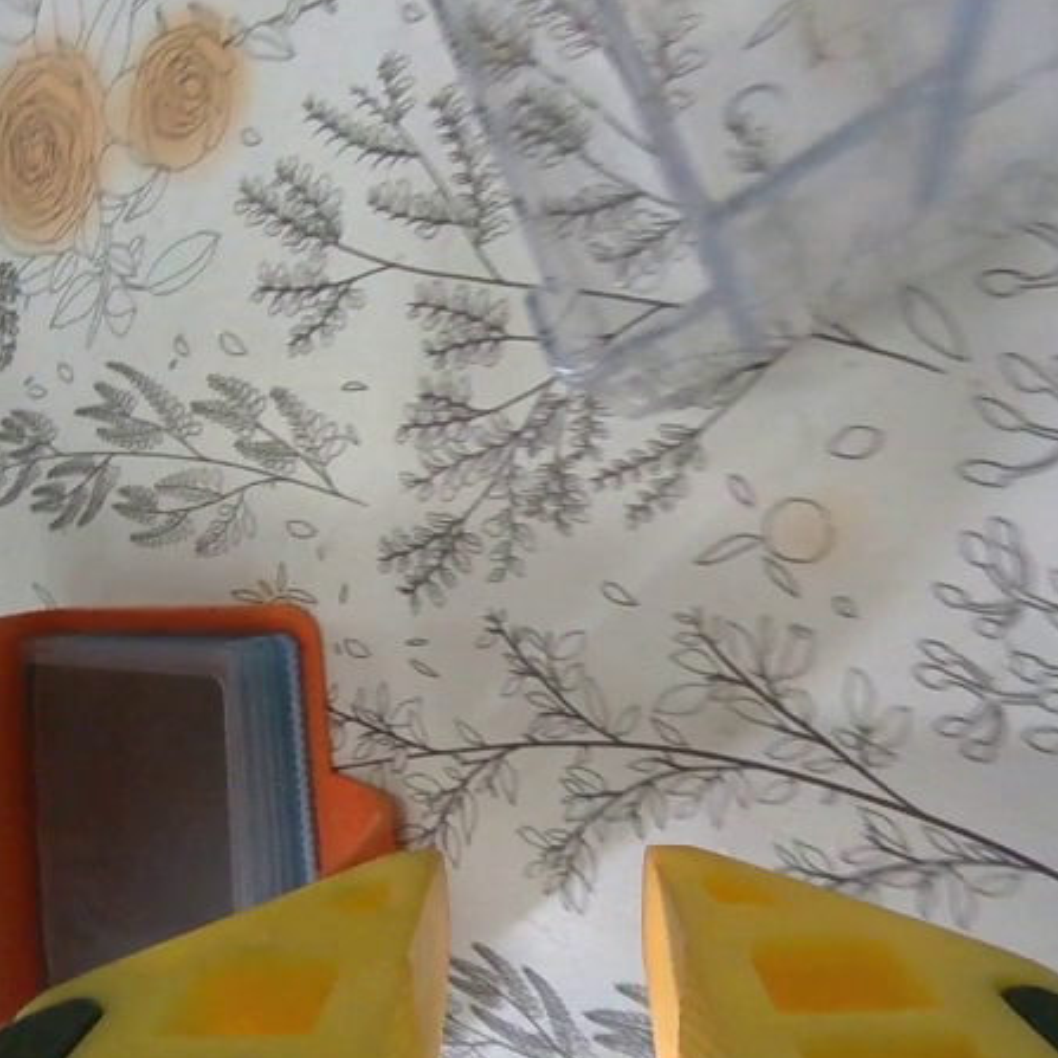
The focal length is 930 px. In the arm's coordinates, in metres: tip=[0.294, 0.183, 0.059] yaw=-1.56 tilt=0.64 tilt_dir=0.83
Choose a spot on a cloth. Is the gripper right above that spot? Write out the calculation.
Cloth: pixel (836, 685)
Spot straight below the gripper: (694, 779)
Offset right in the picture ≈ 0.020 m
Offset up in the picture ≈ 0.015 m
Picture right, in the arm's axes = (cos(yaw), sin(yaw)) = (cos(-1.56), sin(-1.56)) = (0.011, -1.000)
Picture up, in the arm's axes = (-sin(yaw), cos(yaw)) = (1.000, 0.011)
Move = offset right × picture right + offset up × picture up = 0.020 × (0.011, -1.000) + 0.015 × (1.000, 0.011) = (0.015, -0.020) m
Goal = tip + move = (0.294, 0.183) + (0.015, -0.020) = (0.309, 0.163) m
Length of the move = √(0.015² + (-0.020)²) = 0.025 m
Lined up (within 0.02 m)? 0.025 ≥ 0.02, so no
